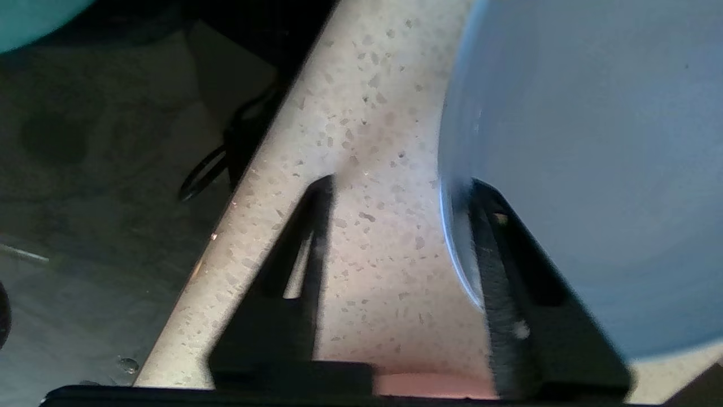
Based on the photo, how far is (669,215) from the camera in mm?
159

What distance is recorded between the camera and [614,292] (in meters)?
0.17

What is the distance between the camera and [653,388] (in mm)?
224

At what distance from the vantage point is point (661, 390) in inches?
8.94

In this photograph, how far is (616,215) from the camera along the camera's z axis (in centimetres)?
15.4

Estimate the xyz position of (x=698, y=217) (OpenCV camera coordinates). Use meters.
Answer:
(0.149, 0.004, 0.162)

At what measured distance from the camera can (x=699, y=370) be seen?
22.4cm

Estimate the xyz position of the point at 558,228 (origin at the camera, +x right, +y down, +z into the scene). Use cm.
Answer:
(8.1, 0.8, 15.1)

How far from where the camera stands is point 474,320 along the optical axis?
0.547 ft

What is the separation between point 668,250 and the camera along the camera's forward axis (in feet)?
0.55

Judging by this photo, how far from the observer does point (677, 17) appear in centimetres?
11.9
